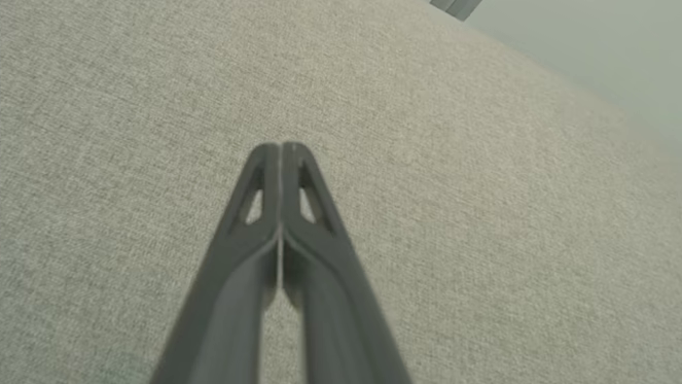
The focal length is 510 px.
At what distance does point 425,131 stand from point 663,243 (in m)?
0.186

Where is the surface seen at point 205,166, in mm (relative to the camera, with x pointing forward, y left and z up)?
(202, 56, 10)

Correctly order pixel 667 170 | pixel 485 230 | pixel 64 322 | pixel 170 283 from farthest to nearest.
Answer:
pixel 667 170 → pixel 485 230 → pixel 170 283 → pixel 64 322

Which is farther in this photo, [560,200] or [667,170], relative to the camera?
[667,170]

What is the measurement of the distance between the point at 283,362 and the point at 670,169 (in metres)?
0.425

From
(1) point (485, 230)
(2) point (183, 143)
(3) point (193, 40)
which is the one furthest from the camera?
(1) point (485, 230)

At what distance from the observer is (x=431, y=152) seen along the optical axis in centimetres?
28.5

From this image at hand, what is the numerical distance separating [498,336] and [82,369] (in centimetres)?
16.9

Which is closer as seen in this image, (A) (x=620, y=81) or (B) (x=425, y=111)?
(B) (x=425, y=111)

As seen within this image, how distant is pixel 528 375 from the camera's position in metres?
0.233

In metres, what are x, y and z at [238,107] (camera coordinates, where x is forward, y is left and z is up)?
(0.228, 0.048, 0.039)

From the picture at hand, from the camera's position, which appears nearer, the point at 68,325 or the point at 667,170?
the point at 68,325

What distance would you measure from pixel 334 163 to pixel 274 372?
0.333 ft

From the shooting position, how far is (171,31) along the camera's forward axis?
234 mm

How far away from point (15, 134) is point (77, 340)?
0.257 ft

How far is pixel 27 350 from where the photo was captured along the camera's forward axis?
0.141 m

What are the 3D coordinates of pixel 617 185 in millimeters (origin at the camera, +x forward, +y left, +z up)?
(379, -190, 6)

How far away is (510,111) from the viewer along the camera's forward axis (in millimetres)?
366

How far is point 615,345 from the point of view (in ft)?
0.895

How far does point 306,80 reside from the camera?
266mm

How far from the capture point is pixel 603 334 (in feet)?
0.893

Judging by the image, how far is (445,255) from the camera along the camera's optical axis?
245 millimetres

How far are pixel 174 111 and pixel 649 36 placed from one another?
0.846 m
